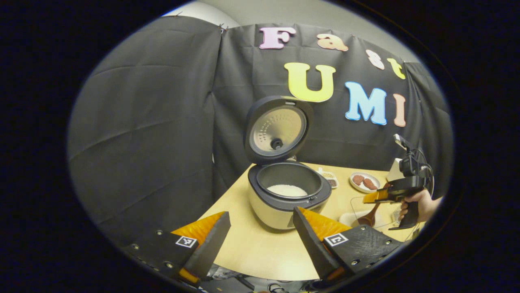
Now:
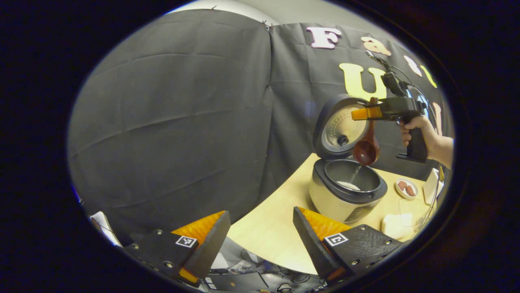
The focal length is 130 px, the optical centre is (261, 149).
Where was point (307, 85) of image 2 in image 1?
[249, 88]
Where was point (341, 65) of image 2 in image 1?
[286, 65]
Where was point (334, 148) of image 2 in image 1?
[269, 152]
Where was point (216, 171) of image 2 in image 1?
[164, 184]
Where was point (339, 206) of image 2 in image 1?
[275, 215]
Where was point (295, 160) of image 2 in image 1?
[242, 165]
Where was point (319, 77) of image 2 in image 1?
[261, 80]
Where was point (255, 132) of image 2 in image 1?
[198, 141]
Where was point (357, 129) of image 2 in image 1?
[293, 130]
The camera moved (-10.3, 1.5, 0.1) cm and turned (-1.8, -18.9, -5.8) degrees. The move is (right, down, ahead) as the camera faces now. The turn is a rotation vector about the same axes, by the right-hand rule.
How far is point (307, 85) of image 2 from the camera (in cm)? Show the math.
In image 1: (249, 88)
Lens distortion: too large to triangulate
Estimated depth ≈ 83.7 cm
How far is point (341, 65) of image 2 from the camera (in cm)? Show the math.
In image 1: (286, 65)
Lens distortion: too large to triangulate
Estimated depth ≈ 61.2 cm
